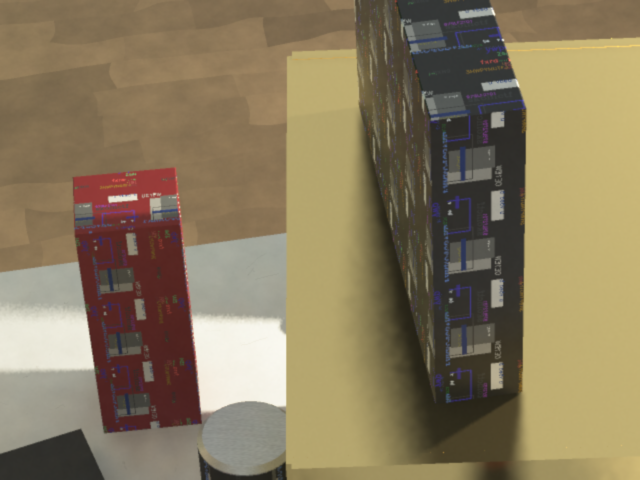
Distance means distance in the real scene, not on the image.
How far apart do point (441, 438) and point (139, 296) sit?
46.4cm

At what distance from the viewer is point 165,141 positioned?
3.327 m

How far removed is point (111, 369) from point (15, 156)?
1460 mm

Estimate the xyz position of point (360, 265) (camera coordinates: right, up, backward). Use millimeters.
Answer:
(26, -16, -1554)

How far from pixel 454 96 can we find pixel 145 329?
1.960ft

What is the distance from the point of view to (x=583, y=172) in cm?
161.2

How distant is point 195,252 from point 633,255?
2.053 feet

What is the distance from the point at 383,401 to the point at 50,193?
6.046 ft

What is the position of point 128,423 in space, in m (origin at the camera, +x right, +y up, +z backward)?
(-0.151, -0.144, -1.935)

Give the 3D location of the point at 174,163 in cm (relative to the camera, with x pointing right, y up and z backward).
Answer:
(-19.5, 10.2, -329.1)

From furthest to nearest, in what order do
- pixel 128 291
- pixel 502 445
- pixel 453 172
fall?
1. pixel 128 291
2. pixel 502 445
3. pixel 453 172

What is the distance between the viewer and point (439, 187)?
53.03 inches

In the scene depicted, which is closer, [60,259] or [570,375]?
[570,375]

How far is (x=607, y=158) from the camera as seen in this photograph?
162.1 centimetres

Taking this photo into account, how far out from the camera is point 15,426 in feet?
6.402

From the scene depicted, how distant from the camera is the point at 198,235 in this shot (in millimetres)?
3180

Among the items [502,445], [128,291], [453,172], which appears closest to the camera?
[453,172]

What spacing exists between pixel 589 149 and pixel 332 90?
0.607 feet

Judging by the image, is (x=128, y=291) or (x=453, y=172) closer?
(x=453, y=172)

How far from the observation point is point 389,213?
1.571 meters

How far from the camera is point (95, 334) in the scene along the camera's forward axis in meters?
1.869

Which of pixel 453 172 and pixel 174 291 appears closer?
pixel 453 172

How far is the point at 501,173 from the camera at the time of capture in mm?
1347
